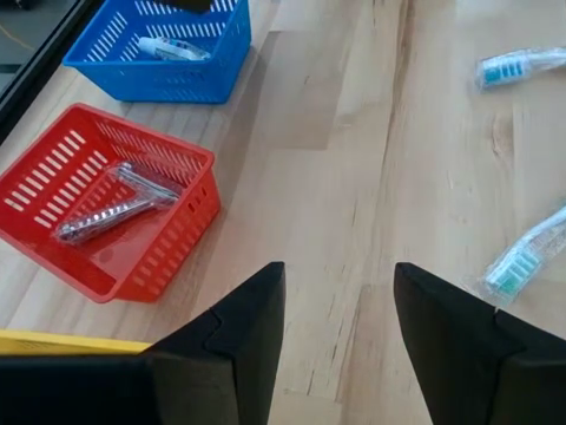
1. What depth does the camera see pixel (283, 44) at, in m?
0.388
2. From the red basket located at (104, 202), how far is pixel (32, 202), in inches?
2.0
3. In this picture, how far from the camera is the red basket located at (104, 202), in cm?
33.3
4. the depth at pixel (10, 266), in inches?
12.8
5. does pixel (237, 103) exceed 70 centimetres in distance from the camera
no
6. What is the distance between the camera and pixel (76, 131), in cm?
32.2
